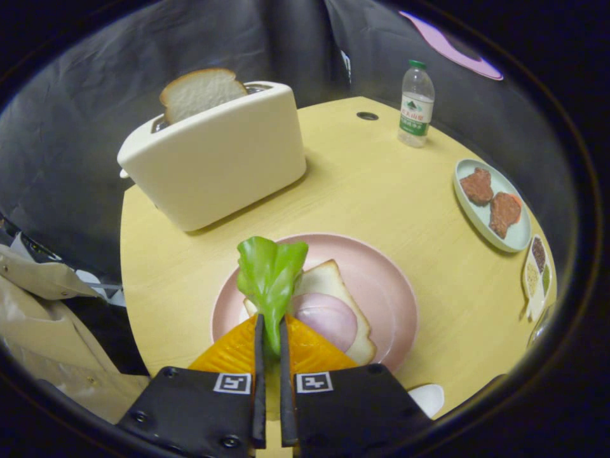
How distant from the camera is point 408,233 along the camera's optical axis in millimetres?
247

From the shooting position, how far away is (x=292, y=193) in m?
0.30

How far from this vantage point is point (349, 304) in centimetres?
17.6

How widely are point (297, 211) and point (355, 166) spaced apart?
0.456 feet

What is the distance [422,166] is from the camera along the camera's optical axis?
1.042ft

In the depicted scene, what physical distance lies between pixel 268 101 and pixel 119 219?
0.86 meters

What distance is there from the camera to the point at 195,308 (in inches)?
8.17

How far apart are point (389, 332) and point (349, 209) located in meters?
0.18

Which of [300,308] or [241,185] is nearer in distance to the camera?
[300,308]

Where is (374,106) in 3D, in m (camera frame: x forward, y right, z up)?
(0.486, 0.220, 0.408)

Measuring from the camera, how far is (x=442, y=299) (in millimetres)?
192

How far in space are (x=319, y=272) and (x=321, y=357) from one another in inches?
4.51

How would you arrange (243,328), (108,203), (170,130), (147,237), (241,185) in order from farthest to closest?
(108,203) → (147,237) → (241,185) → (170,130) → (243,328)

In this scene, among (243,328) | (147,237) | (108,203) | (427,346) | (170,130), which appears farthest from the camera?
(108,203)

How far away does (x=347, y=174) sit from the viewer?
315 mm

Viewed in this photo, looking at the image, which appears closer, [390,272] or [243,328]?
[243,328]

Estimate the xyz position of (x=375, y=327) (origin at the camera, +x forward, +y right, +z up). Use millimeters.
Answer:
(176, 73, -109)

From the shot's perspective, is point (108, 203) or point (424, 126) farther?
point (108, 203)

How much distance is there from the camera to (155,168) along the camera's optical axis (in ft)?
0.52

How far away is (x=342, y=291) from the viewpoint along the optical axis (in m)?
0.18

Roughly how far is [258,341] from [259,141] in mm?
211

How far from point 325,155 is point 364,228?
17.5 cm

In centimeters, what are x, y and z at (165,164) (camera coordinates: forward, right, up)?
(16.0, -13.2, 7.5)
